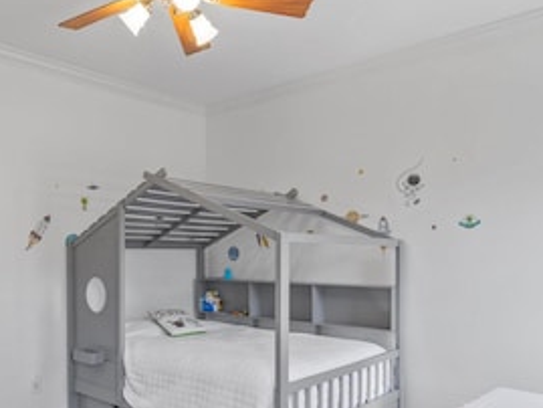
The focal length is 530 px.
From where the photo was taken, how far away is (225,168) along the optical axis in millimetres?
4793

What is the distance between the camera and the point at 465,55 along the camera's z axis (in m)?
3.56

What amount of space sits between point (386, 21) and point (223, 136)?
75.9 inches

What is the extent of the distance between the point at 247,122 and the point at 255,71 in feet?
2.17

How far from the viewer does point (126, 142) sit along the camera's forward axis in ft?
13.8

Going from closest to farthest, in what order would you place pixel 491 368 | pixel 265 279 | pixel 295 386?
pixel 295 386
pixel 491 368
pixel 265 279

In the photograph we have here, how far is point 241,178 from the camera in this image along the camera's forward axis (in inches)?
183

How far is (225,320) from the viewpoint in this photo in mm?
4308

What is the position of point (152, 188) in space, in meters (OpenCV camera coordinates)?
(-0.74, -0.08, 3.18)

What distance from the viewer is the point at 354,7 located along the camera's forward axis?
122 inches

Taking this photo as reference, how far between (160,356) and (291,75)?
2.31 m

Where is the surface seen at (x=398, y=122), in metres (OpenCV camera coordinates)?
(0.82, -0.53, 3.79)

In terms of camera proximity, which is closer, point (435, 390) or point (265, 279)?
point (435, 390)

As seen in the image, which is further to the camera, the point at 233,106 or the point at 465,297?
the point at 233,106

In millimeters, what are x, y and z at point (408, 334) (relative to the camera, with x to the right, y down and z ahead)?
(888, 884, 3611)

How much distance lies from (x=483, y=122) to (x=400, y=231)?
0.82m

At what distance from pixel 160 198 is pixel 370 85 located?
1.69 metres

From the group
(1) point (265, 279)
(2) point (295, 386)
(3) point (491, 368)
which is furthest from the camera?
(1) point (265, 279)

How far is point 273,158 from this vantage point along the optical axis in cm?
443

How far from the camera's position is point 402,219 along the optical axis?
12.2 ft

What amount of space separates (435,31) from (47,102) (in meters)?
2.58

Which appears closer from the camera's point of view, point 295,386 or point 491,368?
point 295,386

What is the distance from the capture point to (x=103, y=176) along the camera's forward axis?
401 cm
